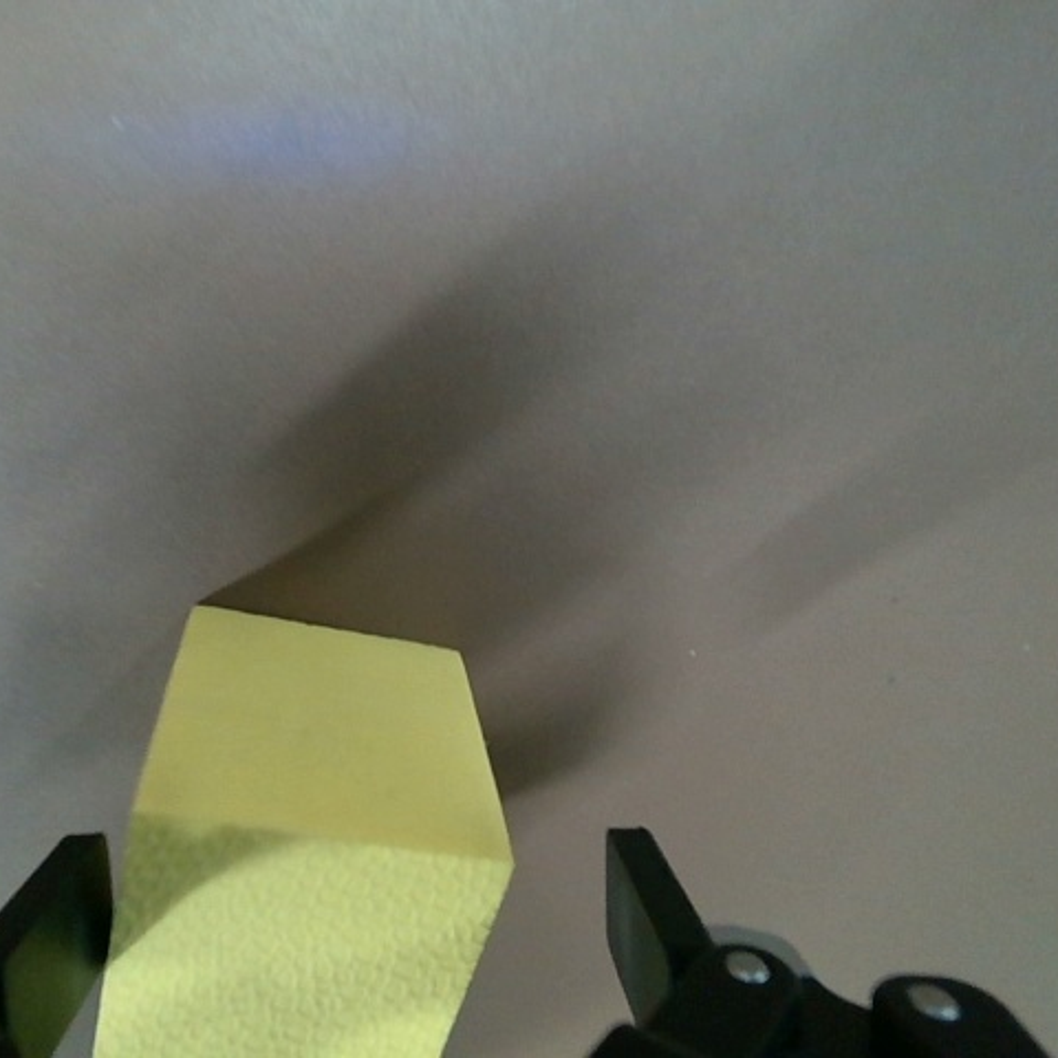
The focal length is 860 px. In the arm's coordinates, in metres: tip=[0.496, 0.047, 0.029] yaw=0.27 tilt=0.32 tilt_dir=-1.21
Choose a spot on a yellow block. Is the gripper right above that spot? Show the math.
Yellow block: pixel (314, 873)
Going straight down, the gripper lands at: (361, 842)
Error right in the picture ≈ -0.006 m
Error up in the picture ≈ 0.022 m, ignoring height (the point only appears below the landing spot because of the viewpoint)
Picture right, in the arm's axes = (cos(yaw), sin(yaw)) = (cos(0.27), sin(0.27)) = (0.964, 0.267)
Picture up, in the arm's axes = (-sin(yaw), cos(yaw)) = (-0.267, 0.964)
Move = error right × picture right + error up × picture up = -0.006 × (0.964, 0.267) + 0.022 × (-0.267, 0.964) = (-0.012, 0.020) m
Target = tip + move = (0.496, 0.047) + (-0.012, 0.020) = (0.484, 0.067) m
Length of the move = √((-0.012)² + 0.020²) = 0.023 m
Lined up (within 0.02 m)? 0.023 ≥ 0.02, so no
